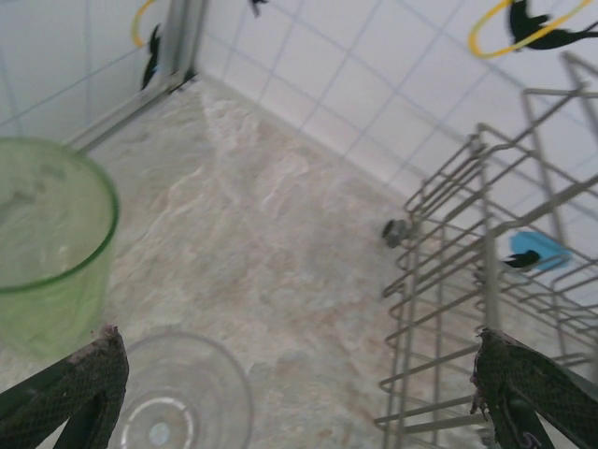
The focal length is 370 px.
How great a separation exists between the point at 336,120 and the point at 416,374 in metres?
0.327

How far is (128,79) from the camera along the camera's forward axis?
0.441m

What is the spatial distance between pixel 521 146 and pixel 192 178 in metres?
0.367

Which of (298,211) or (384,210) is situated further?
(384,210)

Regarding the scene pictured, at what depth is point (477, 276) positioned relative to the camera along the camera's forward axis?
457mm

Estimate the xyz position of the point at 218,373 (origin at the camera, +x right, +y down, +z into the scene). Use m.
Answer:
(-0.049, 0.091, 0.226)

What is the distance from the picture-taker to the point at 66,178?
0.194 m

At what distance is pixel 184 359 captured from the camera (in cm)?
23.2

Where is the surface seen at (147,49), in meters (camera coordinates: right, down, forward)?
(-0.183, -0.214, 0.440)

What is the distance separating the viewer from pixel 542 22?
13.78 inches

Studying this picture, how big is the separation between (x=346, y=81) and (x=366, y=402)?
36.2cm

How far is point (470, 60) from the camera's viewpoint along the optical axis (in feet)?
1.287

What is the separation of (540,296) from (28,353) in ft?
1.920

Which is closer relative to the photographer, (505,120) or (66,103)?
(66,103)

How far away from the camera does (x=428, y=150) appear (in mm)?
478

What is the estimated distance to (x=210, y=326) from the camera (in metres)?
0.307

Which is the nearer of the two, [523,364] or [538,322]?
[523,364]

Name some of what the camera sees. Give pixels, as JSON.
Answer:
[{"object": "clear cup", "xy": [177, 402]}, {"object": "light green cup", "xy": [47, 243]}]
